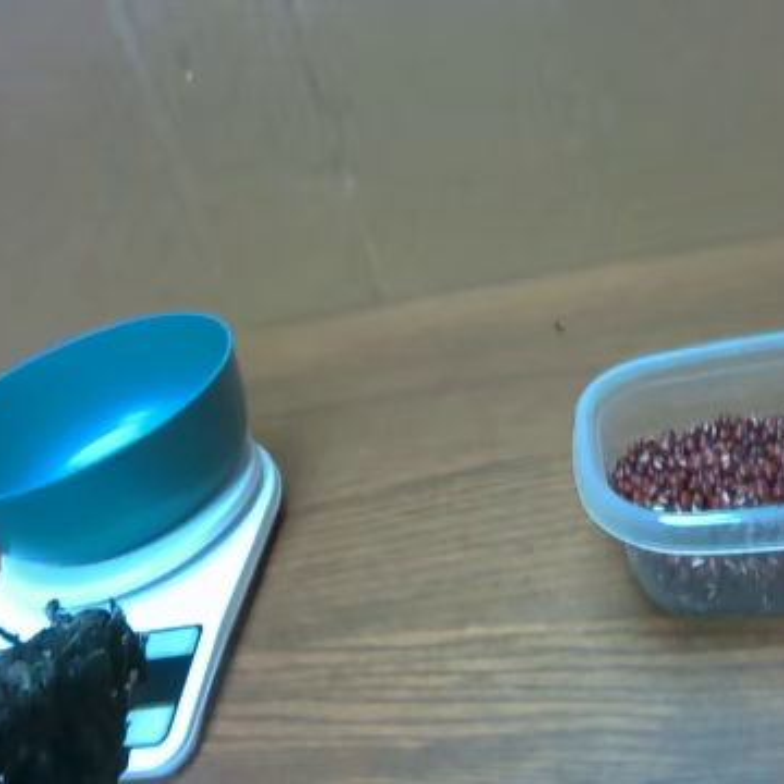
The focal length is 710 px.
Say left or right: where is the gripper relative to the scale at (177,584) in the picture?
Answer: right
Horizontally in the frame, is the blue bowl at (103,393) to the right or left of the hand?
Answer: left
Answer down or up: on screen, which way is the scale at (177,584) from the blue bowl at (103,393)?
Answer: down
